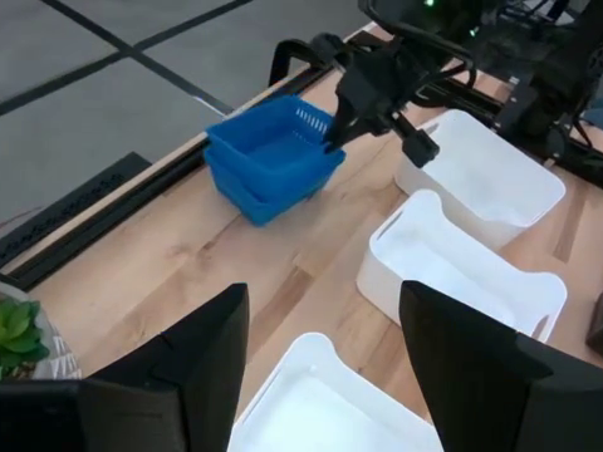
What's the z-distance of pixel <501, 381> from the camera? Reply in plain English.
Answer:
About 6.4 cm.
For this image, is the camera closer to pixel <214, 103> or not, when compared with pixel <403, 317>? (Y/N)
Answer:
N
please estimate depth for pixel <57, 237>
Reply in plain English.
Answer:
Roughly 44.0 cm from the viewpoint.
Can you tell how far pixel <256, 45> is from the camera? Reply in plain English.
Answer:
Maybe 235.7 cm.
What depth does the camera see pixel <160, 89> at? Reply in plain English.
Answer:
Roughly 196.8 cm.
